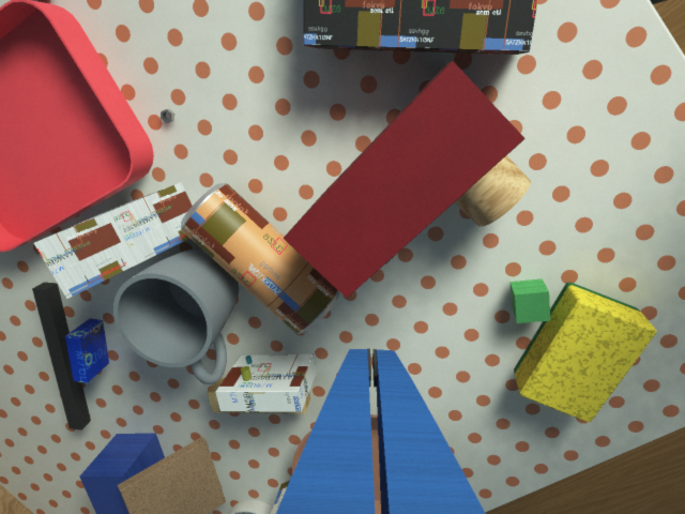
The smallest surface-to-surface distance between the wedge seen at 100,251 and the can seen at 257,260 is 1.2 cm.
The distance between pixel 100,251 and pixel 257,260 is 12.4 cm.
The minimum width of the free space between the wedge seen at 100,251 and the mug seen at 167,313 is 0.6 cm.
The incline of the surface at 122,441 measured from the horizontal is 90°.
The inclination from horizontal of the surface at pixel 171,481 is 48°.
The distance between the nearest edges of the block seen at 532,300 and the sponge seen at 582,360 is 0.5 cm.
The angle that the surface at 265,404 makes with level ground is 0°.
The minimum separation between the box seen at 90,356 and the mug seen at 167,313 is 8.3 cm.
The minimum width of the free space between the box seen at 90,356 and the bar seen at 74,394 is 2.5 cm.
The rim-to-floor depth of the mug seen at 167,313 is 6.9 cm.
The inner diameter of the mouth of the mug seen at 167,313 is 7.6 cm.
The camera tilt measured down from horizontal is 67°.
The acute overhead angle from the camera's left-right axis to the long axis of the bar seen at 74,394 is 90°.
